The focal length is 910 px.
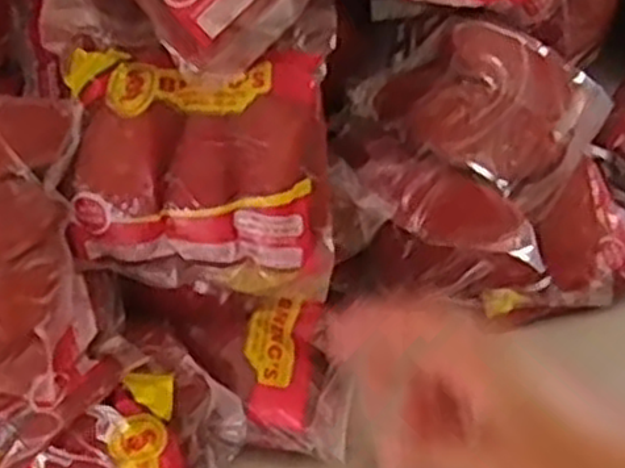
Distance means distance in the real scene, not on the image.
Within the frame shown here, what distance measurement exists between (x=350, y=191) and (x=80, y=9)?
6.17 inches

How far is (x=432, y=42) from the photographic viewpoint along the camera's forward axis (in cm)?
48.0

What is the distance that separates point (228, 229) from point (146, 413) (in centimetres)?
9.9

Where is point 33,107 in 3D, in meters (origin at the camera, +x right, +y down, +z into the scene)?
(-0.127, -0.058, 0.417)

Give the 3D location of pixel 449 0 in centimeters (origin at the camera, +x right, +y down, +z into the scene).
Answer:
(7.2, -12.2, 47.1)

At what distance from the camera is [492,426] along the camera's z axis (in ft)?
1.130

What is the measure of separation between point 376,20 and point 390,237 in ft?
0.390

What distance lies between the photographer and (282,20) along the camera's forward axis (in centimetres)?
40.9

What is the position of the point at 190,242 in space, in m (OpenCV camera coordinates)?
(-0.058, 0.004, 0.433)

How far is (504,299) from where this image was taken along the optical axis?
52.2 centimetres

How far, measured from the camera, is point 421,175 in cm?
45.6

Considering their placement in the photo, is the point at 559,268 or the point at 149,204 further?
the point at 559,268

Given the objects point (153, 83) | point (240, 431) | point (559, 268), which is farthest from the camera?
point (559, 268)

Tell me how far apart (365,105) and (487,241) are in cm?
9.5

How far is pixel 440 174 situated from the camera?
456 mm

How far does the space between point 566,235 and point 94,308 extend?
260 millimetres

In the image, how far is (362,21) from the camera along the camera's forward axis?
477mm

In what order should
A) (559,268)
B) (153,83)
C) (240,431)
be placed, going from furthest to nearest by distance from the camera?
(559,268) → (240,431) → (153,83)

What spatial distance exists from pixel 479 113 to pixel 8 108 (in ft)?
0.790

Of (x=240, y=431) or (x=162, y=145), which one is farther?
(x=240, y=431)

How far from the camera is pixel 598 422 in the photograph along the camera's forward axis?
541mm

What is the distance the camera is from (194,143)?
41.4 cm
